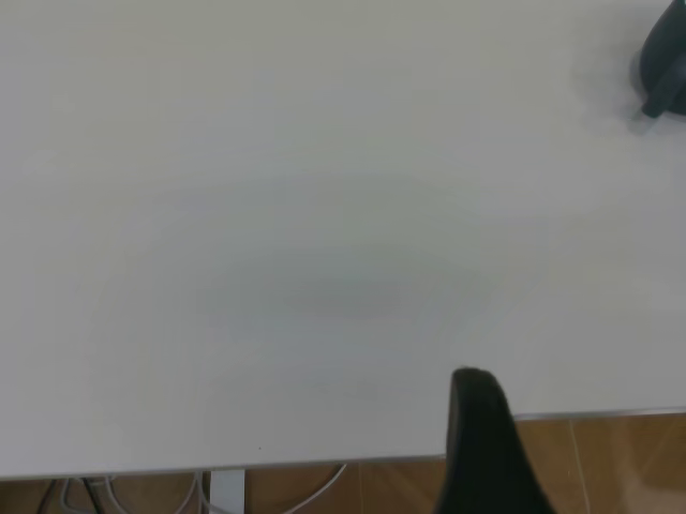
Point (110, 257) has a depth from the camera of 20 inches.
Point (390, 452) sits 17 inches from the camera.
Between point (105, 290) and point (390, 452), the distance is 9 inches.
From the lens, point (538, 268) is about 20 inches away.
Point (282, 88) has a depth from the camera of 23 inches.
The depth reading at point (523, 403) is 18 inches.
